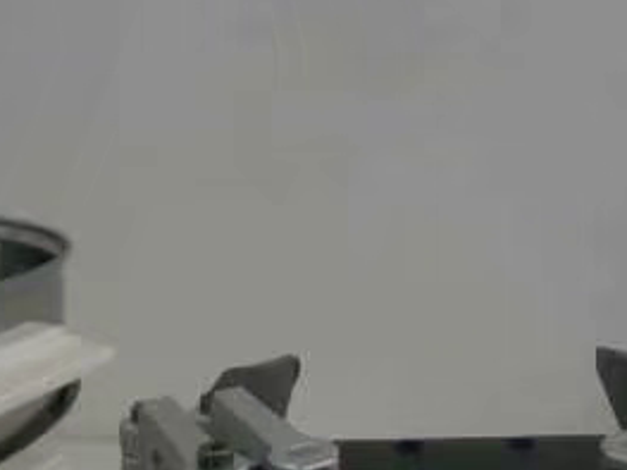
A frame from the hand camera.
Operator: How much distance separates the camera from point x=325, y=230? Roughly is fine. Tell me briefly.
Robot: 0.63 meters, roughly.
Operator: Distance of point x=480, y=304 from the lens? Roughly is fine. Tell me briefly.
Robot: Somewhere near 0.62 meters.
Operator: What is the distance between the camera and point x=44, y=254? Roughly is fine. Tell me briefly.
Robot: About 0.45 meters.
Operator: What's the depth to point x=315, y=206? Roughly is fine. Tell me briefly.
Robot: About 0.63 meters from the camera.
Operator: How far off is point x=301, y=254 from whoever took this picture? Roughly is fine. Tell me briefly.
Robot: 0.63 meters.
